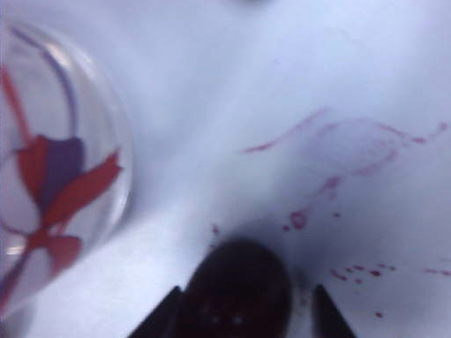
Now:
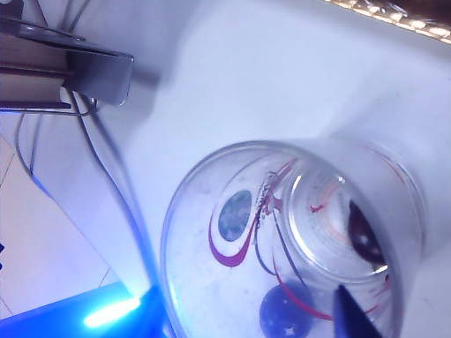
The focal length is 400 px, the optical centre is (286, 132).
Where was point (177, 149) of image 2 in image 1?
out of view
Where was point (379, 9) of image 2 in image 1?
out of view
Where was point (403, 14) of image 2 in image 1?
out of view
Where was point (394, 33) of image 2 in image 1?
out of view
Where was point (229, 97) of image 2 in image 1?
out of view
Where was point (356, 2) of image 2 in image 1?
out of view
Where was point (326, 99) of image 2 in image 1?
out of view
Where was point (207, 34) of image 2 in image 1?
out of view
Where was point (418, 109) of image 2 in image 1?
out of view
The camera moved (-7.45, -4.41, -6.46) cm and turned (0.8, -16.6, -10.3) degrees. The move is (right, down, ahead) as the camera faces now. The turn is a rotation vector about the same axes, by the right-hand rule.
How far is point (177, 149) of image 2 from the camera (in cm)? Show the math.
Match in image 1: out of view, so can't triangulate
Depth: about 24.4 cm
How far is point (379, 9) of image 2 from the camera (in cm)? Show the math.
Match in image 1: out of view, so can't triangulate
Depth: about 16.6 cm
